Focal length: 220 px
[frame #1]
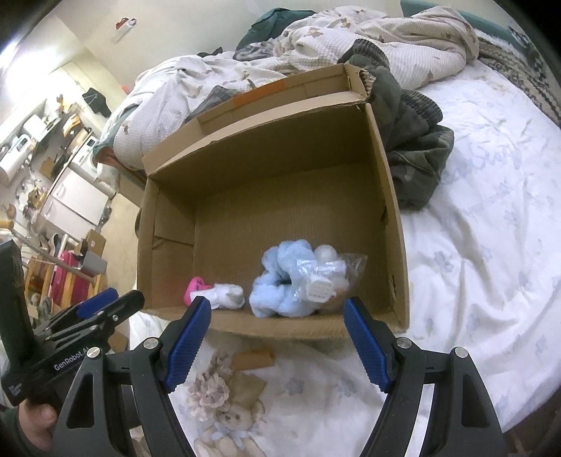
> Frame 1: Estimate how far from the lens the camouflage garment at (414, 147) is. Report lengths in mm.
203 mm.
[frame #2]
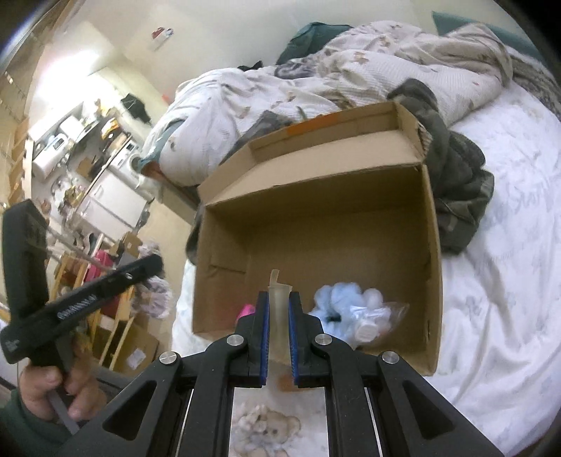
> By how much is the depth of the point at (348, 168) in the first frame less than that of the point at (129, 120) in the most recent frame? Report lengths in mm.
1927 mm.
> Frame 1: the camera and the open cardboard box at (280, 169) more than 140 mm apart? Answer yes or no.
Yes.
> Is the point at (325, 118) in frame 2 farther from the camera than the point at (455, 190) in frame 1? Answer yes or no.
Yes.
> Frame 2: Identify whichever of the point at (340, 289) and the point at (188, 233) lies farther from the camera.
The point at (188, 233).
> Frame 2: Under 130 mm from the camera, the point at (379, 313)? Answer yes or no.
No.
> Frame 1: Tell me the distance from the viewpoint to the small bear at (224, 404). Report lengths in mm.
206 mm.
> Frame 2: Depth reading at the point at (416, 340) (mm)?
198 mm.
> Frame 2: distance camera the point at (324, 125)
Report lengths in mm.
324 mm.
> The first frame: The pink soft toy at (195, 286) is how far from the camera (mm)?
264 mm.
